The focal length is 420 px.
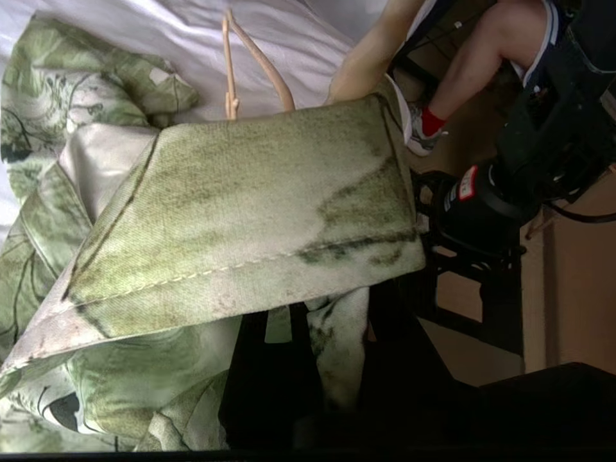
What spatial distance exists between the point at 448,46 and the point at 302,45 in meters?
1.515

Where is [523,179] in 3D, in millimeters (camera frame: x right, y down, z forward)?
(194, -46, 400)

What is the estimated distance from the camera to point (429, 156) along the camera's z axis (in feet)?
4.727

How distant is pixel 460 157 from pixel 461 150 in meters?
0.036

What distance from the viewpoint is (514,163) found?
40.1cm

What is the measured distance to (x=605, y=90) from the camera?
0.312 meters

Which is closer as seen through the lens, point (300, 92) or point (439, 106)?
point (300, 92)

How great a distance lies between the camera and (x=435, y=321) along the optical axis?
0.428 m

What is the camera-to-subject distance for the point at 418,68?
155.1cm

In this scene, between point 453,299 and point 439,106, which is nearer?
point 453,299

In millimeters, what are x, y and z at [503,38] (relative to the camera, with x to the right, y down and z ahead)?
(478, -476, 1086)

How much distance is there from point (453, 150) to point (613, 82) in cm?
125.6

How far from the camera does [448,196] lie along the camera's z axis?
486 mm

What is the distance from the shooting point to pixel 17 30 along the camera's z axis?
0.326m

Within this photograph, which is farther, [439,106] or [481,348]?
[439,106]

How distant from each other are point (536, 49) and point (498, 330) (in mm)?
919

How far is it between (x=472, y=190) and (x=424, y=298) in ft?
0.399

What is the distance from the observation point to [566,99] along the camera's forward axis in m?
0.326

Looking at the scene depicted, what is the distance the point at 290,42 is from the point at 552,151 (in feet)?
0.869

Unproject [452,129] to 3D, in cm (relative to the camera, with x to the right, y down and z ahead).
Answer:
(50.7, -36.4, 155.5)

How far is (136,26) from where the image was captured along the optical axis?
390mm
